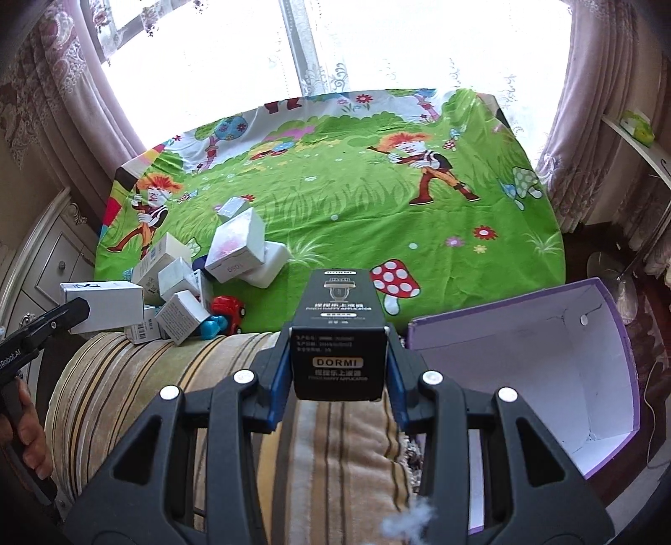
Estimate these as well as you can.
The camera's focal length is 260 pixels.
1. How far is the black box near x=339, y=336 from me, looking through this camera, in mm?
Maybe 96 millimeters.
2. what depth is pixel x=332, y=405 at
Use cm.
It's about 15.6 centimeters away.
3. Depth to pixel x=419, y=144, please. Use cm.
Roughly 47.6 centimeters.
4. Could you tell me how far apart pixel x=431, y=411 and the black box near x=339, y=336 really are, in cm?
Looks like 4.5 centimeters.
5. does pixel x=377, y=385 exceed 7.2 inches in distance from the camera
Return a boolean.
False
